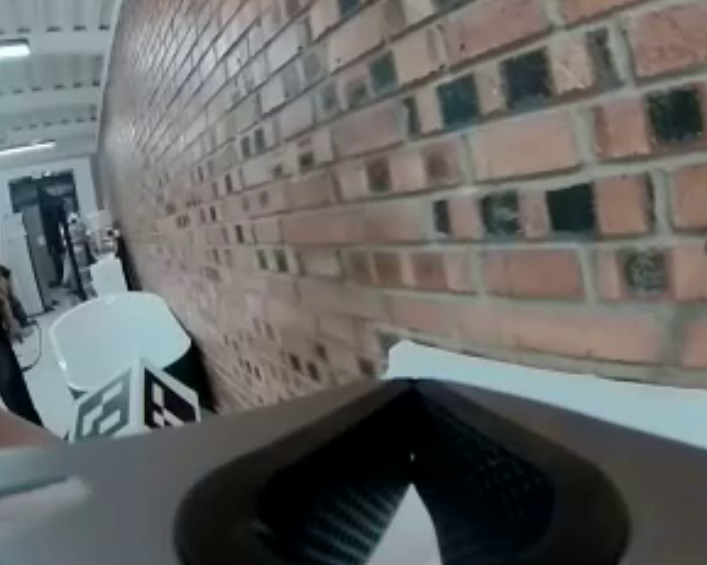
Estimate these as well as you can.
Relative to the camera, the spot at pixel [177, 89] sits at a depth of 40.9 inches.
The distance from the spot at pixel [463, 321] to the spot at pixel [177, 223] is 52.8 inches.
The spot at pixel [177, 223] is at a depth of 56.6 inches.
